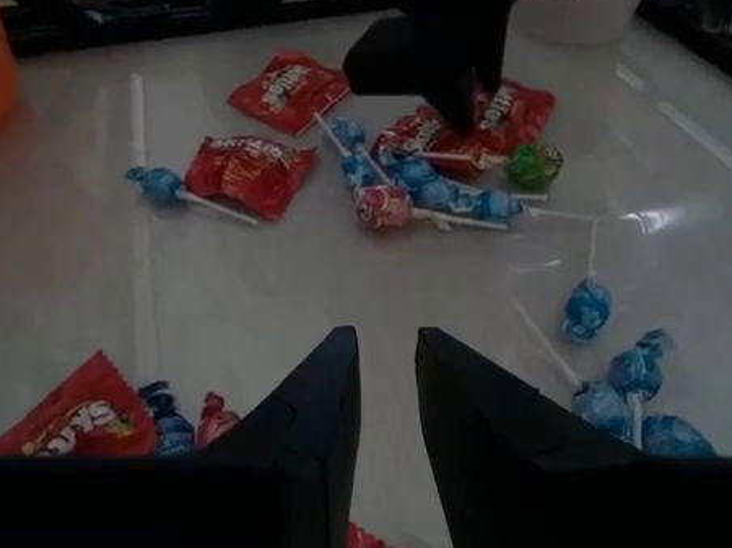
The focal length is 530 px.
(1) need to line up on the red packet at (88, 420), how much each way
Use inches.
Solution: 4.3 inches left and 3.0 inches down
